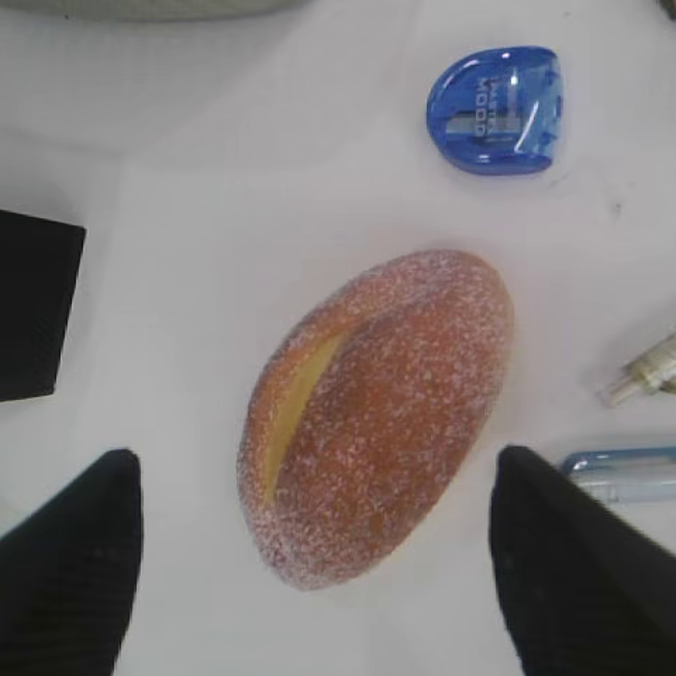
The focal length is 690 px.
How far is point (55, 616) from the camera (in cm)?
8.4
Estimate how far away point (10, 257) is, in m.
0.249
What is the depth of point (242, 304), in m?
0.260
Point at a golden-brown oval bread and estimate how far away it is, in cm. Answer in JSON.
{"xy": [375, 397], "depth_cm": 18.0}
